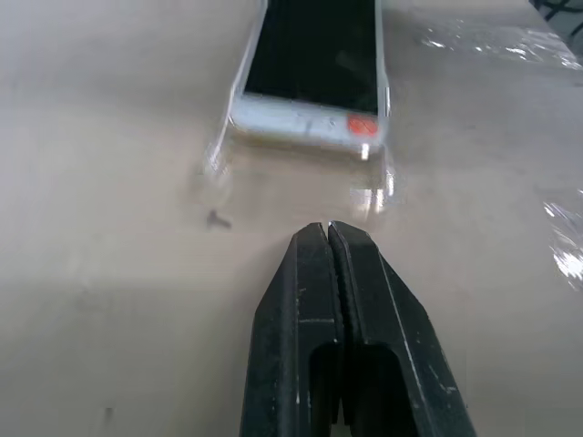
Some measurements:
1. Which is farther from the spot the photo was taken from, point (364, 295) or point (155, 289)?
point (155, 289)
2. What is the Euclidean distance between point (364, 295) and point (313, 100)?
7.9 cm
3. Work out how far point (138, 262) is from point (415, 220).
8.1 cm
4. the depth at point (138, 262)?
9.6 cm
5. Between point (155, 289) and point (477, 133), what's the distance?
12.6 cm
